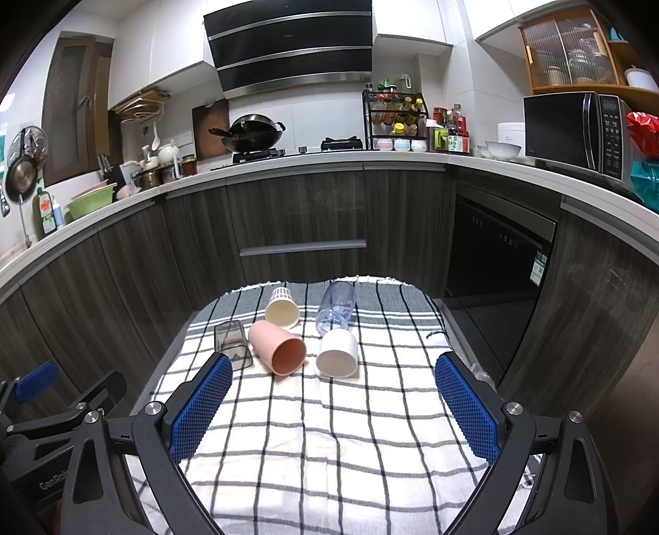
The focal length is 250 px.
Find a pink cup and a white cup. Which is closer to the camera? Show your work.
Pink cup: pixel (289, 355), depth ≈ 43.6 cm
White cup: pixel (337, 355), depth ≈ 38.8 cm
Comparison: 38.8 < 43.6
Closer to the camera: white cup
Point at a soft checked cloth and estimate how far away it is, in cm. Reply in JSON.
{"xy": [305, 452], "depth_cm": 28.6}
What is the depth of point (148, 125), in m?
1.155
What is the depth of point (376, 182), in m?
0.990
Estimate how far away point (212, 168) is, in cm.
142.9
